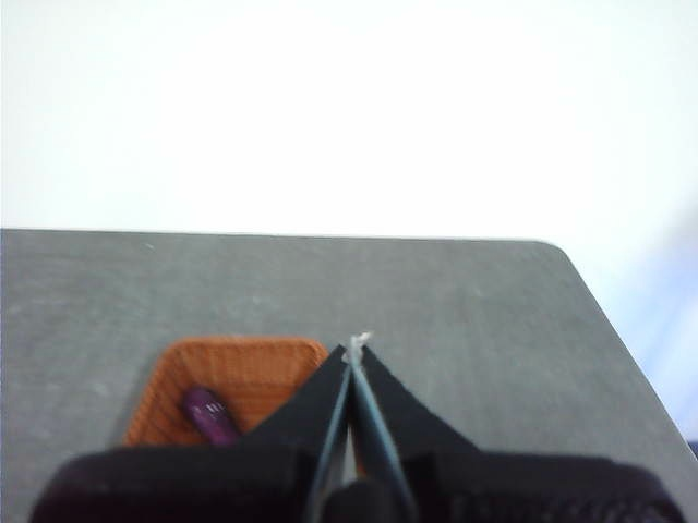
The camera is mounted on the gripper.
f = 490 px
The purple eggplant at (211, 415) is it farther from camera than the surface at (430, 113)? No.
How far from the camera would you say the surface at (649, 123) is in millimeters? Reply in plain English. I'd estimate 776 millimetres.
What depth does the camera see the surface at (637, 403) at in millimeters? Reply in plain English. Depth: 623 millimetres.
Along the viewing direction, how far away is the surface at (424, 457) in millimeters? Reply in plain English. The surface at (424, 457) sits about 64 millimetres away.
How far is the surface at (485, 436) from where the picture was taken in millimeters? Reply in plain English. 574 millimetres or so.
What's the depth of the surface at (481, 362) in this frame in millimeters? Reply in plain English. That's 668 millimetres.
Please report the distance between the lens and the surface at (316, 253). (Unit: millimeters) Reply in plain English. Approximately 861 millimetres.
